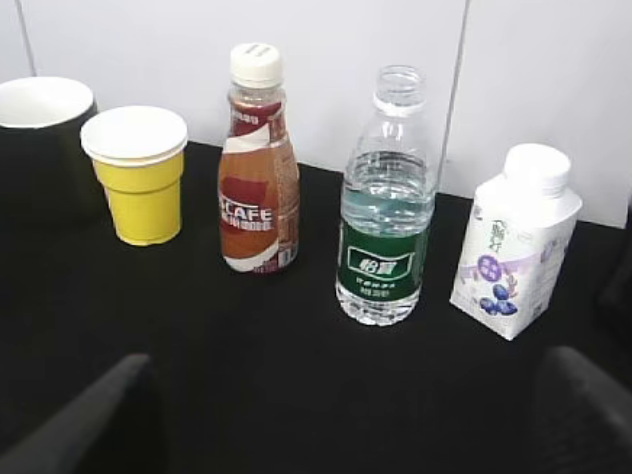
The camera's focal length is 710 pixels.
Operator: I'm about to grab the white-capped container at column 522, row 218. How wide is it in m? Reply in plain English.
Robot: Something like 0.065m.
Operator: Next: overall length of the white-capped container at column 522, row 218. Give it in m. Reply in plain English.
Robot: 0.121m, roughly.
Operator: So how far is the cup at column 135, row 142 from the white-capped container at column 522, row 218 in m? Reply in plain English.
Robot: Roughly 0.265m.
